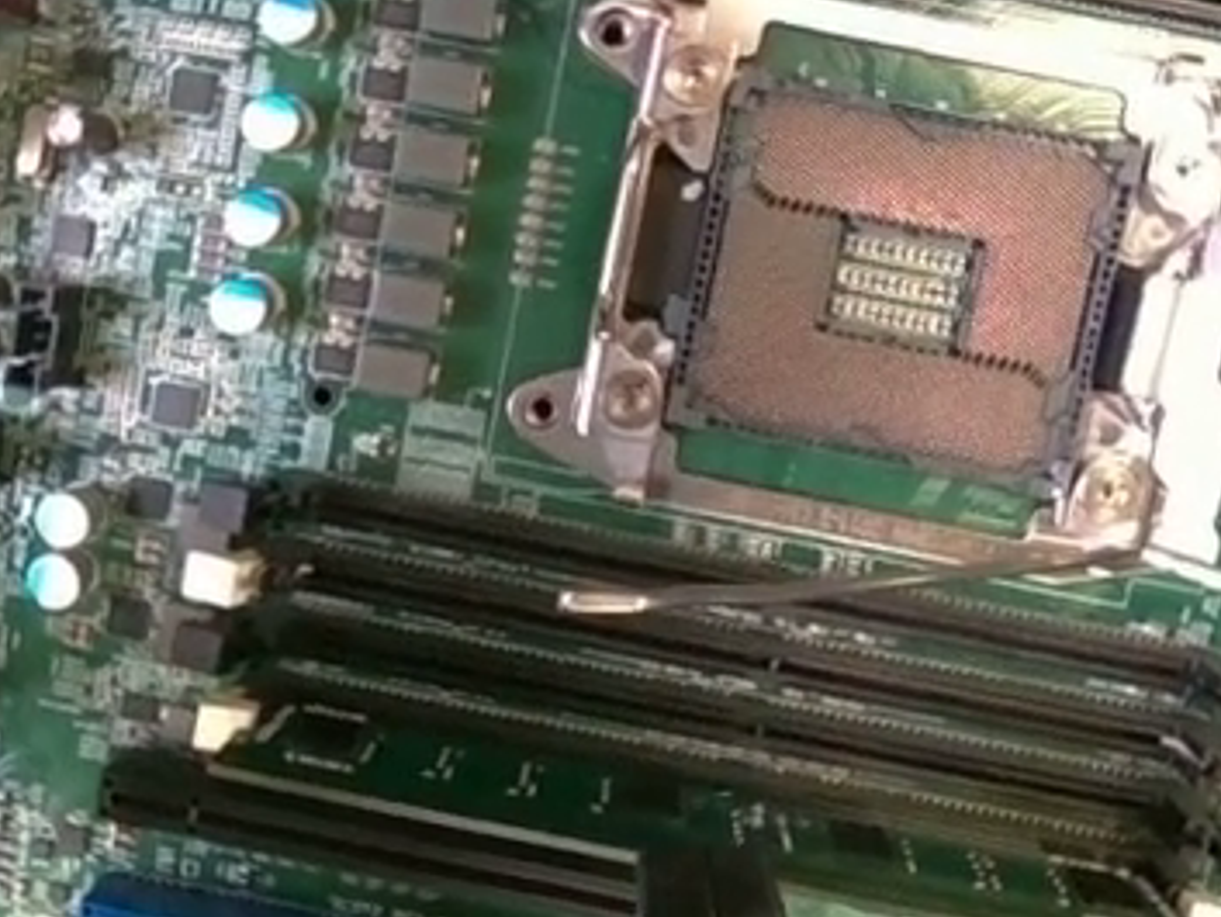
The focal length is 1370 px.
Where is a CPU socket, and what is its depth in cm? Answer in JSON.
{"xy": [932, 247], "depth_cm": 19.8}
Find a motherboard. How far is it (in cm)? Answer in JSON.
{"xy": [1112, 185], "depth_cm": 19.4}
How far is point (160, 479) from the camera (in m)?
0.206
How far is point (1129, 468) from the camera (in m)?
0.195
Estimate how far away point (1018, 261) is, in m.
0.197
